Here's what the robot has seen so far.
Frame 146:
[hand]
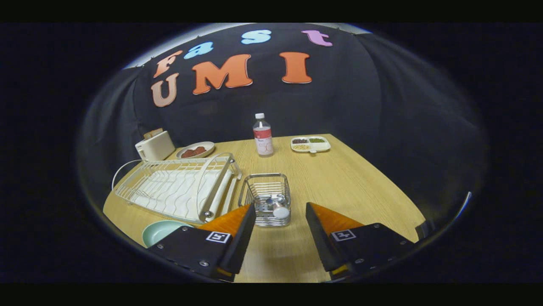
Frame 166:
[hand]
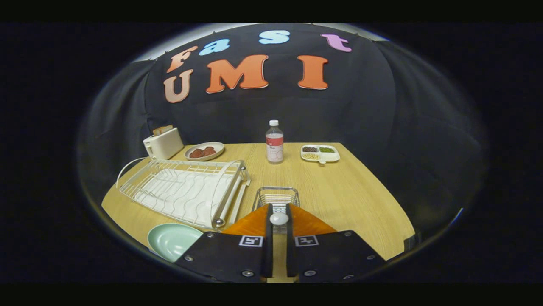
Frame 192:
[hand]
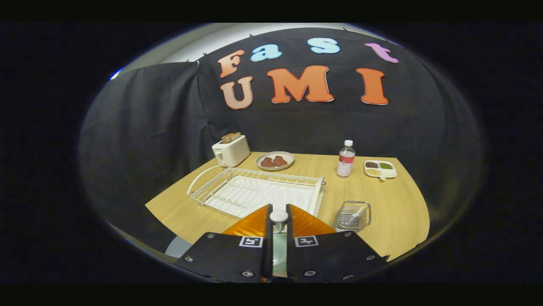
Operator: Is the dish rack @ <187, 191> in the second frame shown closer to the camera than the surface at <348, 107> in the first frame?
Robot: yes
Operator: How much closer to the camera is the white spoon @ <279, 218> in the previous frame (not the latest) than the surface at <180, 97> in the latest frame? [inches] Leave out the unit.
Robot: 25.9
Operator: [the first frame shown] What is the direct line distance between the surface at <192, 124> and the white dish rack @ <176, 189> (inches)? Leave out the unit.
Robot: 19.3
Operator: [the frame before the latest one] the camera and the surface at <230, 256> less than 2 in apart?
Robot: no
